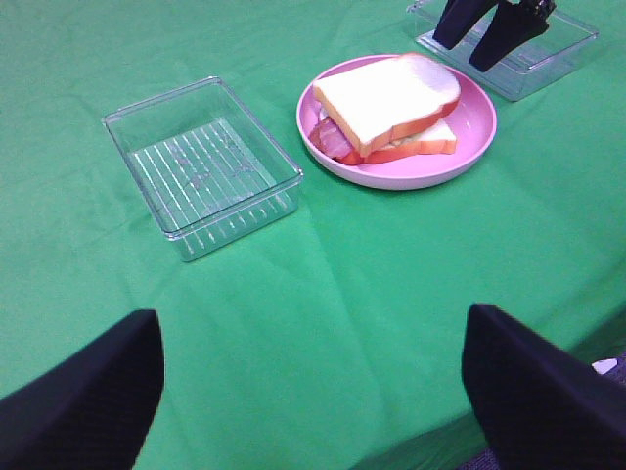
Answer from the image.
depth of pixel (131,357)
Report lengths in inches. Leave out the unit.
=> 4
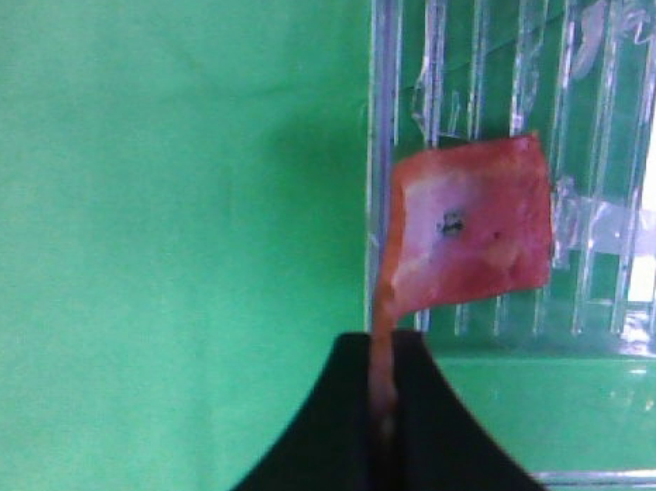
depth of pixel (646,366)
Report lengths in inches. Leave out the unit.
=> 8
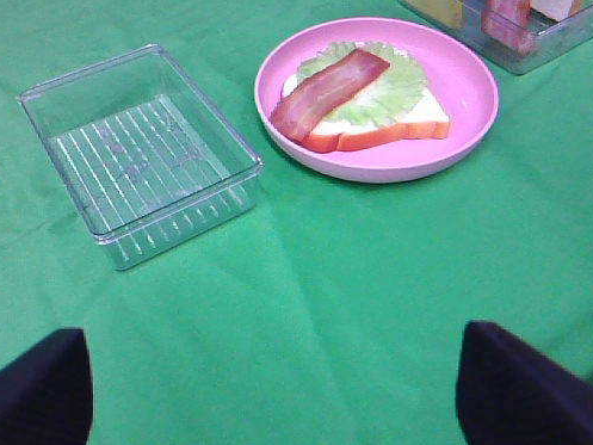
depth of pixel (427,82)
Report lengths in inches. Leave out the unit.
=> 21
